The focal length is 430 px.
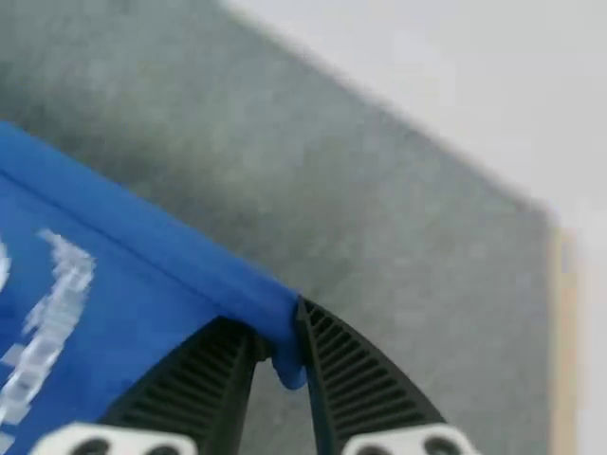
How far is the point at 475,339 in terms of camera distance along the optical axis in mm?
355

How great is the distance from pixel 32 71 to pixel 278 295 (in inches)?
7.78

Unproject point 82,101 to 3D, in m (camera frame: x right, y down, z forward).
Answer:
(-0.126, -0.069, 0.234)

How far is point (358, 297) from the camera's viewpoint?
303 millimetres

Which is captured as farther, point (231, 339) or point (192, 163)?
point (192, 163)

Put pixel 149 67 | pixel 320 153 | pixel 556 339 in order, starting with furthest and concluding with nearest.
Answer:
pixel 556 339
pixel 320 153
pixel 149 67

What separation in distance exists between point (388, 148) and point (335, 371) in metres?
0.28

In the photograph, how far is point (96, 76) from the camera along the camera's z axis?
241 millimetres

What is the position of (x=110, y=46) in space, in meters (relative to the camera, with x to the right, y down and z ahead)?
(-0.117, -0.105, 0.249)

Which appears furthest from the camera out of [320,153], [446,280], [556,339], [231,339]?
[556,339]

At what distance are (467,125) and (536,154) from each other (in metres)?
0.08

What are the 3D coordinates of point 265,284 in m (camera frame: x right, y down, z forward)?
(-0.014, 0.016, 0.123)

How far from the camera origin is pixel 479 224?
389 mm

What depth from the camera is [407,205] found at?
1.138 feet

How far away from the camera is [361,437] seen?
7.7cm

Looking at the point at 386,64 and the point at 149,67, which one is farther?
the point at 386,64

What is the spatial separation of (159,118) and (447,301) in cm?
25.3

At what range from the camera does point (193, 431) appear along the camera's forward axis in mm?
78

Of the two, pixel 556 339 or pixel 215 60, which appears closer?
pixel 215 60

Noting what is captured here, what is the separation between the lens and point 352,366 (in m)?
0.10

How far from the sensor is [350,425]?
8.2 centimetres

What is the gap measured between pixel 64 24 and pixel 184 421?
24.6cm

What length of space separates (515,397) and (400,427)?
13.52 inches
